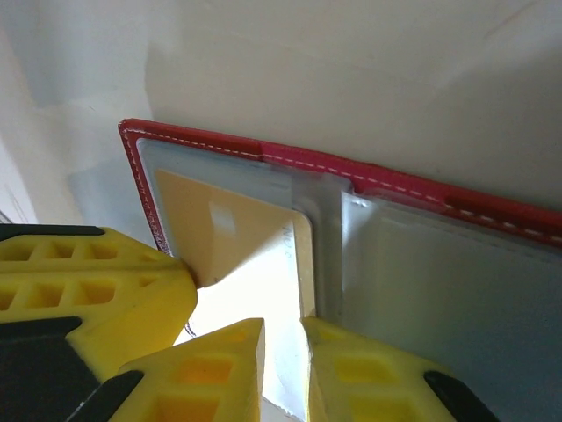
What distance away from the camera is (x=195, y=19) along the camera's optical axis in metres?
0.080

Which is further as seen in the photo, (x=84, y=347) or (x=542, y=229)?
(x=84, y=347)

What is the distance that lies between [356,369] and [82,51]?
13.4 centimetres

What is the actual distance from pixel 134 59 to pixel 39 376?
90 mm

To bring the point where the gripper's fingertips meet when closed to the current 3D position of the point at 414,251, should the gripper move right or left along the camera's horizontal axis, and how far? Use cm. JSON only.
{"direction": "right", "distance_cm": 2.5}

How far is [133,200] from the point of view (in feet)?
0.502

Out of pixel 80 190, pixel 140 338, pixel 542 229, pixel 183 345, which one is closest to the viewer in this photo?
pixel 542 229

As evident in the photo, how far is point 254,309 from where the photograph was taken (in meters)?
0.104

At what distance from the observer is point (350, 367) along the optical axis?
7.2 centimetres

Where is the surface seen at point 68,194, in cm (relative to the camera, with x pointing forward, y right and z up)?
(21.7, -13.4, 1.0)

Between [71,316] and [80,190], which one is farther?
[80,190]

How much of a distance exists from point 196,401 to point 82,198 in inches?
7.01

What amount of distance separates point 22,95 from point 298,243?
0.192 meters

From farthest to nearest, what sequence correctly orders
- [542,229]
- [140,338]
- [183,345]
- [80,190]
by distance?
1. [80,190]
2. [140,338]
3. [183,345]
4. [542,229]

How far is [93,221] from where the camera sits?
20.7 cm

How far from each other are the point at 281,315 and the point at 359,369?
30 millimetres

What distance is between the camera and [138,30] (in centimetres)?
9.6

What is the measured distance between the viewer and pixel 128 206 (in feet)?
0.522

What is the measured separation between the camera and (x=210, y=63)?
84 mm

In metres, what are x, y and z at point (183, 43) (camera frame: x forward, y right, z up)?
(0.087, -0.024, 0.042)

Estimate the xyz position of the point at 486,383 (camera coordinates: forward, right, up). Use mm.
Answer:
(69, 42, -35)

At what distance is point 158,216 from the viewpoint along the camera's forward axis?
11.7 cm

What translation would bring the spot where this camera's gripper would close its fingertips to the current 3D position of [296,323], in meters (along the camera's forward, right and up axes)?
(0.000, 0.003, 0.003)

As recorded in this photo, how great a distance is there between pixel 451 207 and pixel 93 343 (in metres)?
0.087

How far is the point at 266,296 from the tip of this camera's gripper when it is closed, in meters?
0.011

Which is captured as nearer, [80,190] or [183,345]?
[183,345]

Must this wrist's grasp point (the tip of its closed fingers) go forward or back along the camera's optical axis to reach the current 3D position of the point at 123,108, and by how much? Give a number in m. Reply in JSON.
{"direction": "forward", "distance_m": 0.027}
